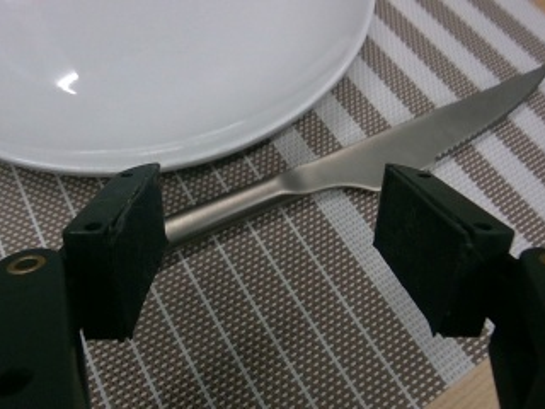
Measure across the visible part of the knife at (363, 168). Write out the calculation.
Actual size ≈ 2.0 cm
Edges: (354, 145), (372, 189)
Size in the image = √((372 - 354)² + (189 - 145)²) = 48 px
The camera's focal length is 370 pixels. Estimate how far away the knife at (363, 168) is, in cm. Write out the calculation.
Distance = focal length × actual size / size in the image = 370 × 2.0 / 48 = 15.4 cm
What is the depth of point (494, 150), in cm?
15.7
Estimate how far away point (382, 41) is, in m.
0.180
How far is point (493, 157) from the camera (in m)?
0.155
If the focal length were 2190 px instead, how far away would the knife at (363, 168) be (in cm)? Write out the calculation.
Distance = focal length × actual size / size in the image = 2190 × 2.0 / 48 = 91.2 cm
